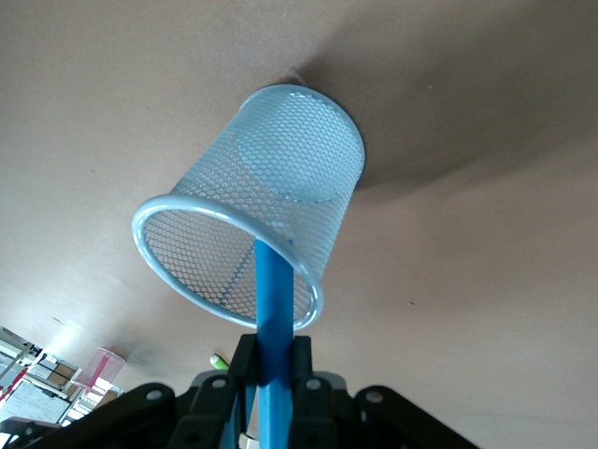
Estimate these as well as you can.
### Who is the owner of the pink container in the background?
The photo cannot tell.

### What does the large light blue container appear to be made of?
It appears to be made of painted metal mesh.

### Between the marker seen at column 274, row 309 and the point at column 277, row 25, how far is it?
I'd say 13 centimetres.

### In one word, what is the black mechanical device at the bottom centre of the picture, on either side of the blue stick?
Gripper

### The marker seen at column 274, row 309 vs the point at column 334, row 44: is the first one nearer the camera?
Yep

